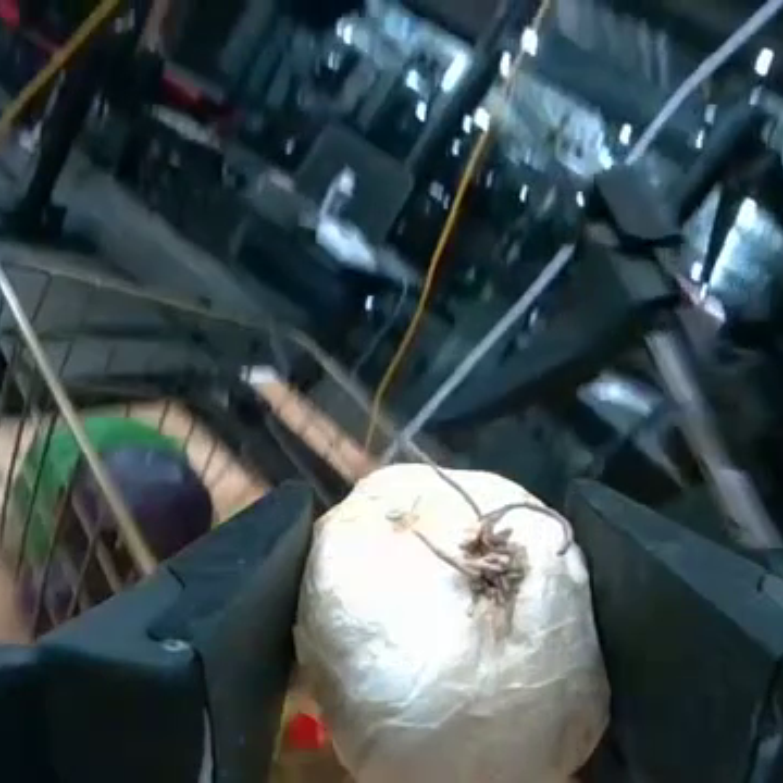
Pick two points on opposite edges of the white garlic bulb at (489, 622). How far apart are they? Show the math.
Physical span ≈ 4.0 cm
Edges: (296, 622), (594, 622)
Span in pixels = 594 - 296 = 298 px
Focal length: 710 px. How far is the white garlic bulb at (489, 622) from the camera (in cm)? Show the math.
Distance from the camera = focal length · physical span / span in pixels = 710 · 4.0 / 298 = 9.5 cm
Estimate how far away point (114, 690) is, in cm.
4.9
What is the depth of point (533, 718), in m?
0.089
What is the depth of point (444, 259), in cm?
346.1
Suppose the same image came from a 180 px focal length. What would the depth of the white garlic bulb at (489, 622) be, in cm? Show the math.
Distance from the camera = focal length · physical span / span in pixels = 180 · 4.0 / 298 = 2.4 cm
